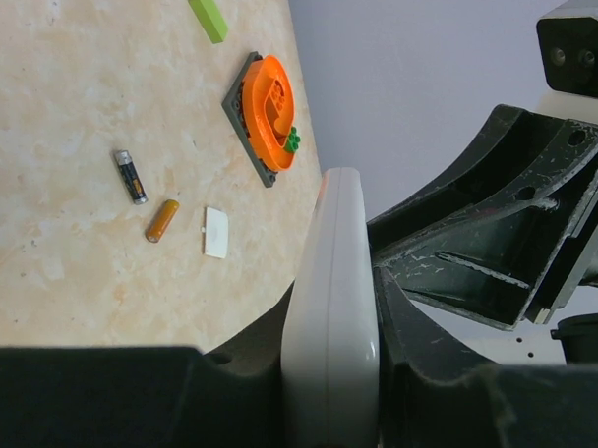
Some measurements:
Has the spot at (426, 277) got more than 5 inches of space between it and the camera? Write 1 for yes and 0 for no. 1
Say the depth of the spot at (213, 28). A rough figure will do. The depth is 18 inches.
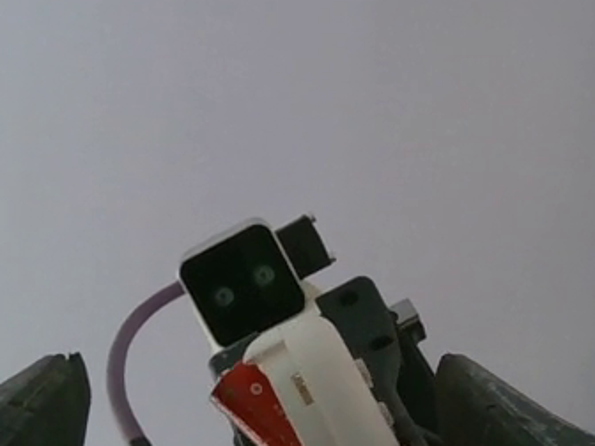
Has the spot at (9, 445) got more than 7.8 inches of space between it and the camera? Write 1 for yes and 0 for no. 0
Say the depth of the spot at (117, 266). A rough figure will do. The depth is 27 inches.
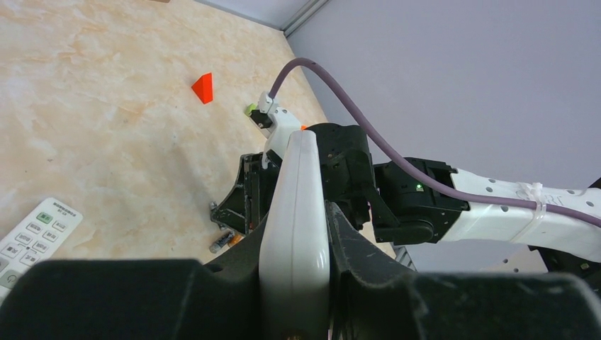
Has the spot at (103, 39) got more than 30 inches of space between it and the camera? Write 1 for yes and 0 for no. 0
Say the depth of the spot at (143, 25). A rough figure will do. The depth is 19 inches.
